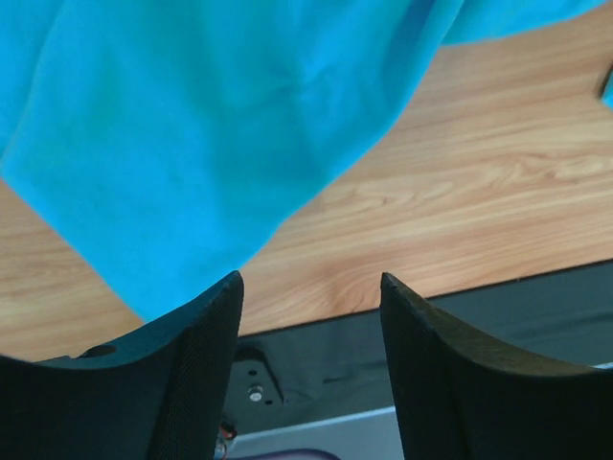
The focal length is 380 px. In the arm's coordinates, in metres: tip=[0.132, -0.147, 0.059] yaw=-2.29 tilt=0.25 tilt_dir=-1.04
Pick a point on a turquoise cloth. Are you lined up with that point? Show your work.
Turquoise cloth: at (169, 128)
Going straight down, the gripper lands at: (302, 212)
Offset right in the picture ≈ -0.056 m
Offset up in the picture ≈ 0.046 m
Picture right, in the arm's axes = (cos(yaw), sin(yaw)) = (cos(-2.29), sin(-2.29)) = (-0.659, -0.752)
Picture up, in the arm's axes = (-sin(yaw), cos(yaw)) = (0.752, -0.659)
Move = offset right × picture right + offset up × picture up = -0.056 × (-0.659, -0.752) + 0.046 × (0.752, -0.659) = (0.071, 0.012) m
Goal = tip + move = (0.132, -0.147) + (0.071, 0.012) = (0.203, -0.135) m
Length of the move = √(0.071² + 0.012²) = 0.072 m
Lined up (within 0.02 m)? 0.072 ≥ 0.02, so no
